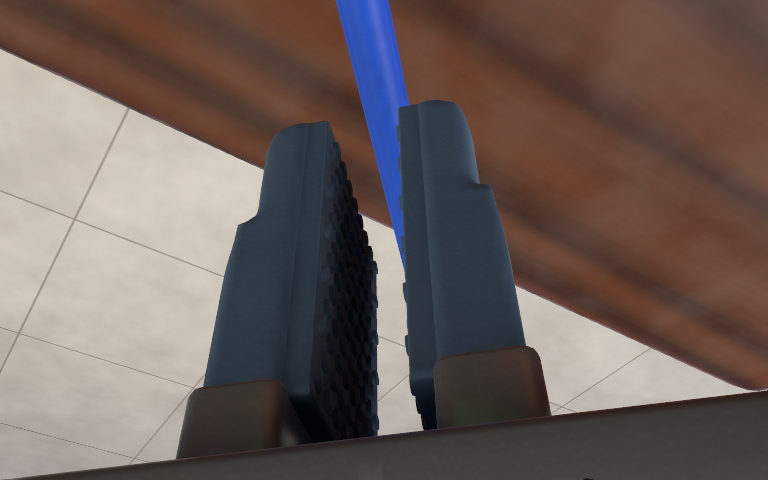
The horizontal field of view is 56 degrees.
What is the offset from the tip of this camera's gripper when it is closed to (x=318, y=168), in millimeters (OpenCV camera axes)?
(-10, -3, -21)

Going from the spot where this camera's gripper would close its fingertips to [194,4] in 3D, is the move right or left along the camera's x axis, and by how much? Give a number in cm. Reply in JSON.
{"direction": "left", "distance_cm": 6.9}

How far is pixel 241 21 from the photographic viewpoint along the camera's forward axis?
270mm

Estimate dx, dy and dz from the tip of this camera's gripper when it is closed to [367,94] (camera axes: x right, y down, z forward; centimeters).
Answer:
(-0.4, -2.2, 2.1)

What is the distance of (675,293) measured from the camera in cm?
38.6

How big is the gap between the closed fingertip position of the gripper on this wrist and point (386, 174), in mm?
37

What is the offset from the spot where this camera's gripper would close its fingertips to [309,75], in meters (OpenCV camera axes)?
(-0.030, -0.057, 0.156)

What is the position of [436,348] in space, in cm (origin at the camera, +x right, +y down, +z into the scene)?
(0.6, 1.2, 8.2)

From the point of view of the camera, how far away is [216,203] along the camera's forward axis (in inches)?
53.86

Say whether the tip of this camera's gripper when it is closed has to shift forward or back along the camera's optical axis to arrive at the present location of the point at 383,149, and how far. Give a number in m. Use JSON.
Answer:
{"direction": "forward", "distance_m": 0.031}

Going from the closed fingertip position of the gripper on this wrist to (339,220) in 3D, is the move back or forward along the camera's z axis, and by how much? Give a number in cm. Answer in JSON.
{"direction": "back", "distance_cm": 1.8}

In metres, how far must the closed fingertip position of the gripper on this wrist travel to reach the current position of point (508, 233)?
0.229

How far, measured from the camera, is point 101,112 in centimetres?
121.8

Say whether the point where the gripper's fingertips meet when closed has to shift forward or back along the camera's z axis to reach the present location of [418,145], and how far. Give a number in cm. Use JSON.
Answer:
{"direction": "back", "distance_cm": 2.2}

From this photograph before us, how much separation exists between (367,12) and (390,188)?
4.5cm

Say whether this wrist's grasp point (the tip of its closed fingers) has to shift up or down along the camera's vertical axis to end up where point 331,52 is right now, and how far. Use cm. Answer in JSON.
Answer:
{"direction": "up", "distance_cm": 6.4}

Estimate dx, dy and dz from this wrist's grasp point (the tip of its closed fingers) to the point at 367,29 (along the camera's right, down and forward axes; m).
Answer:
(-0.004, -0.033, 0.009)

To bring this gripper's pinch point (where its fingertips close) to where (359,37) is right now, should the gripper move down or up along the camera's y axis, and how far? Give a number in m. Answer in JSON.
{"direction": "up", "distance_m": 0.032}
